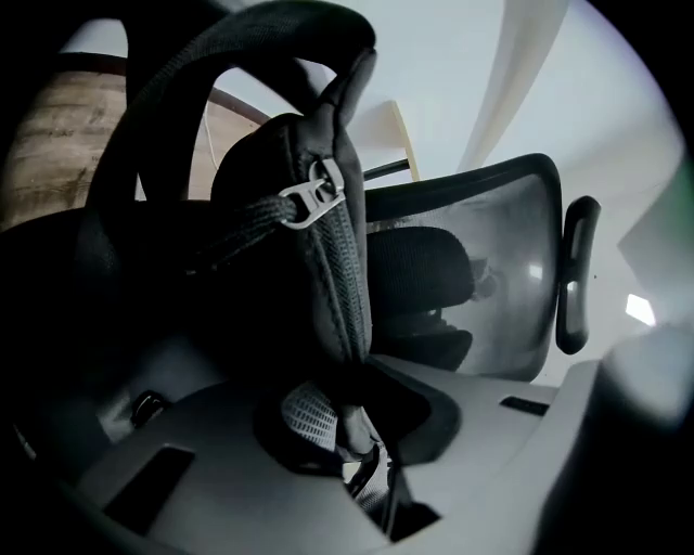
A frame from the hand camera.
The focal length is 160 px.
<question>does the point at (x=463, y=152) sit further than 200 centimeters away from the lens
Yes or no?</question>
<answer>no</answer>
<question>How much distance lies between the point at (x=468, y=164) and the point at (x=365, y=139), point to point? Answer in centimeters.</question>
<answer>131.2</answer>
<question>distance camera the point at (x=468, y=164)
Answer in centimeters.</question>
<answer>135.2</answer>
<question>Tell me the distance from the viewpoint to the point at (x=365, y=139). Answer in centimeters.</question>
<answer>92.6</answer>
